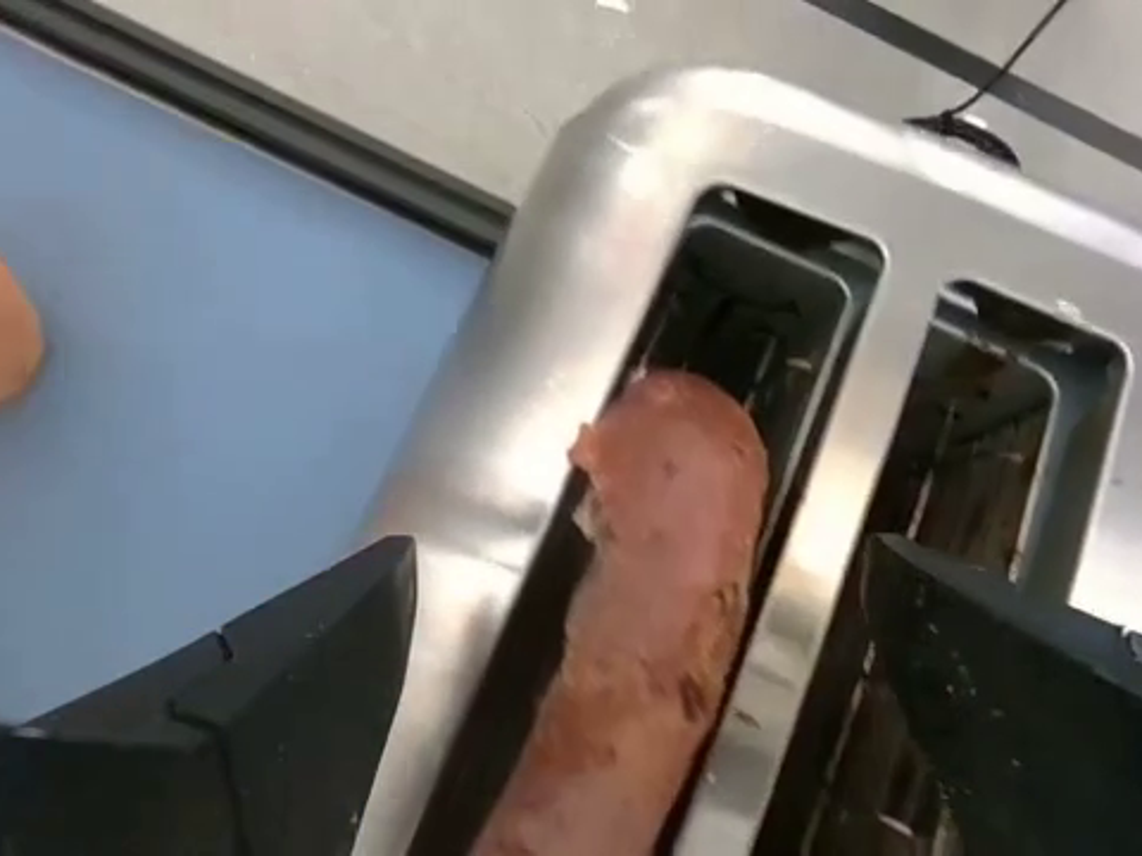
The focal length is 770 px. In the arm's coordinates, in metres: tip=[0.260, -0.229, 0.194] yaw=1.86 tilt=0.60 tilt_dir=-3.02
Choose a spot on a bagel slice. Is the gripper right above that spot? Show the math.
Bagel slice: at (667, 593)
Where the gripper would land: (639, 562)
Error right in the picture ≈ 0.003 m
Error up in the picture ≈ -0.005 m
Picture right, in the arm's axes = (cos(yaw), sin(yaw)) = (cos(1.86), sin(1.86)) = (-0.285, 0.958)
Picture up, in the arm's axes = (-sin(yaw), cos(yaw)) = (-0.958, -0.285)
Move = error right * picture right + error up * picture up = 0.003 * (-0.285, 0.958) + (-0.005) * (-0.958, -0.285) = (0.004, 0.004) m
Target = tip + move = (0.260, -0.229) + (0.004, 0.004) = (0.264, -0.225) m
Distance to move = sqrt(0.004^2 + 0.004^2) = 0.006 m
Lined up (within 0.02 m)? 0.006 < 0.02, so yes
